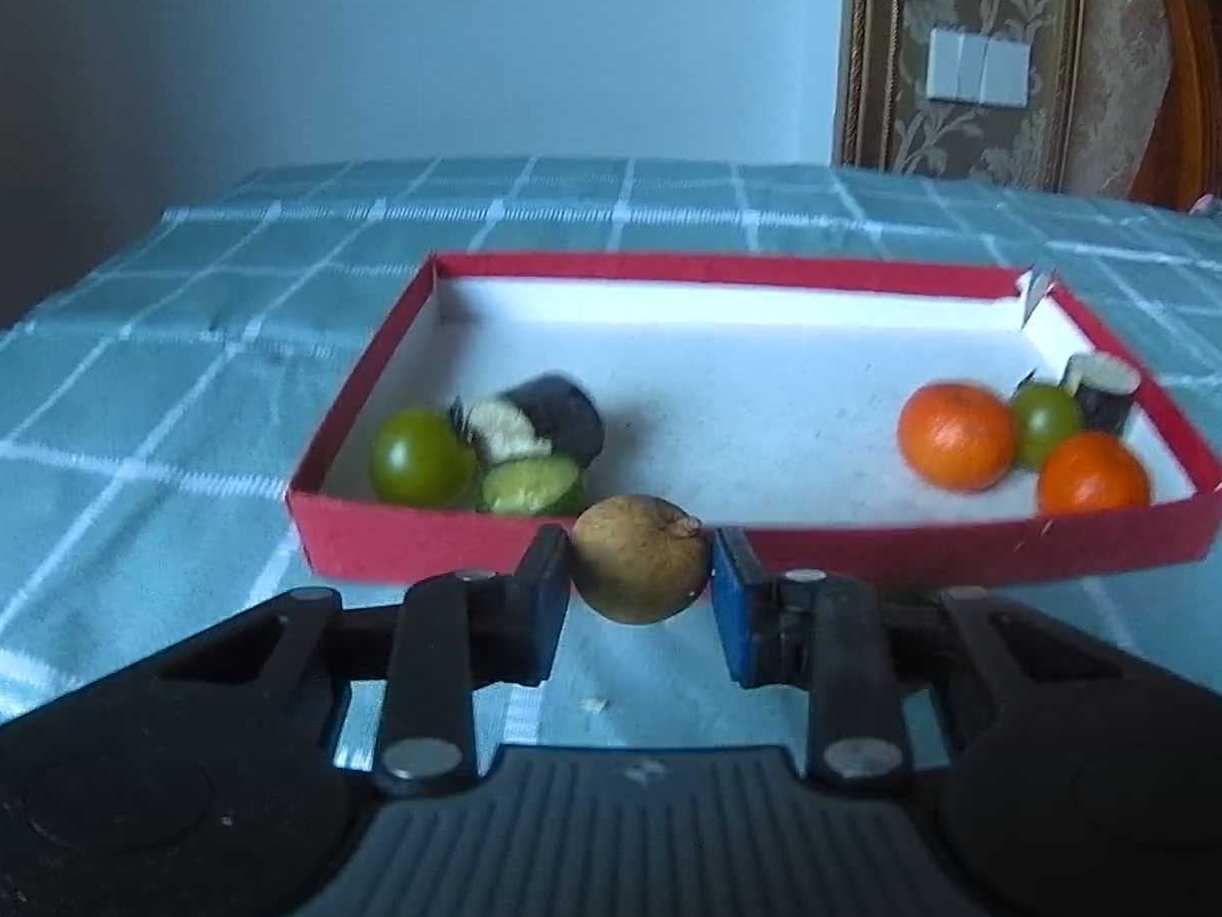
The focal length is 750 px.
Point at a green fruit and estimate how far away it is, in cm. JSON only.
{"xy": [1048, 419], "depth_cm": 24.8}
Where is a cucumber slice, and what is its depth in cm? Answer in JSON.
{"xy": [533, 482], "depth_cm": 20.6}
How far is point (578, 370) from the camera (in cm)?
31.8
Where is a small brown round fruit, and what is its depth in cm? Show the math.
Pixel: (637, 558)
Opposite edges: (640, 495), (640, 624)
Span in the image = 624 − 495 = 129 px
Real span ≈ 2.5 cm
Distance from the camera = focal length × real span ÷ span in the image = 750 × 2.5 ÷ 129 = 14.5 cm
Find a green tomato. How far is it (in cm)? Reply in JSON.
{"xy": [422, 457], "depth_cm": 21.9}
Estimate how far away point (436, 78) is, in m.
0.788
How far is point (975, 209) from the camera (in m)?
0.582
